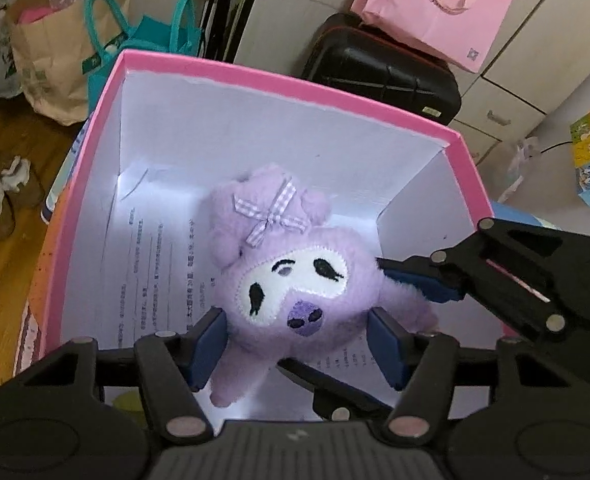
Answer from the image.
> Is the surface at [29, 135] or is the surface at [73, 314] the farther one from the camera?
The surface at [29, 135]
> I'd like the distance from the camera to the surface at [581, 93].
35.0 inches
> Determine whether the surface at [38, 31] or the surface at [389, 353] is closer to the camera.
The surface at [389, 353]
> What's the distance to the surface at [345, 188] from the camera position?
10.1 inches
